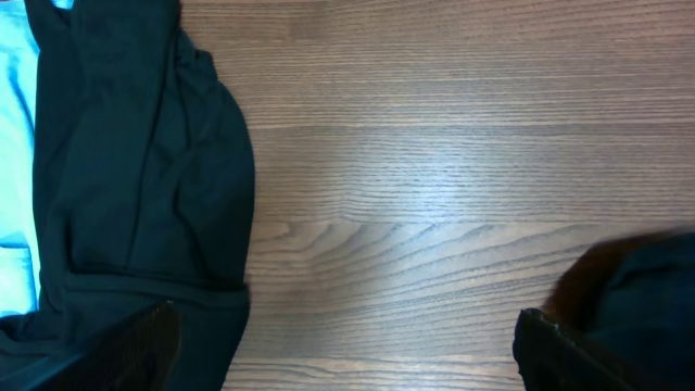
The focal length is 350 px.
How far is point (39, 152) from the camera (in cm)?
30.6
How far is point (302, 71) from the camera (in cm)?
33.0
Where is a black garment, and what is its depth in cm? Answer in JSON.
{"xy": [143, 158], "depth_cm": 29.3}
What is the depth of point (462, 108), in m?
0.327
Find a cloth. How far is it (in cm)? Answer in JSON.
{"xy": [20, 265], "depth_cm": 30.6}
